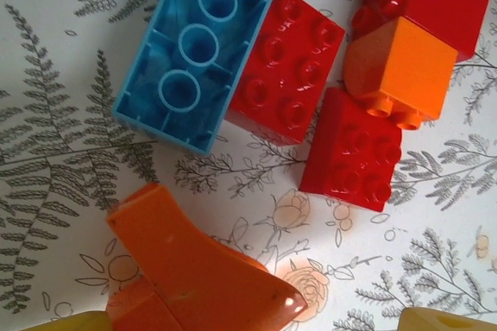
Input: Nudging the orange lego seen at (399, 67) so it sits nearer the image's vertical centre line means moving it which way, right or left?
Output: left
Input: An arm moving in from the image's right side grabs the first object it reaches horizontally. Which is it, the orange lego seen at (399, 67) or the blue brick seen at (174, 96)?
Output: the orange lego
